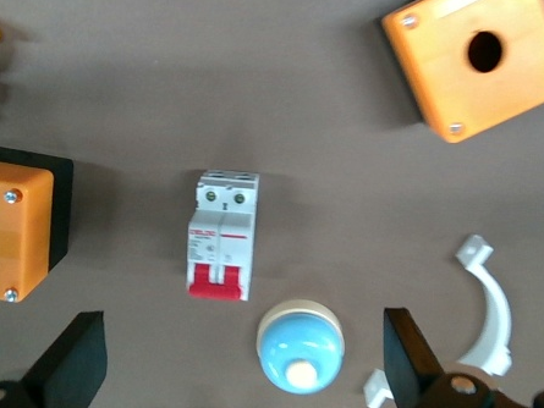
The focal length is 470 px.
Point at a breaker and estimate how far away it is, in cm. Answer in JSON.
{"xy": [221, 226], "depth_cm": 27.7}
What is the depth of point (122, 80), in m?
0.321
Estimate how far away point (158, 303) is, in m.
0.358
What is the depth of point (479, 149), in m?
0.324
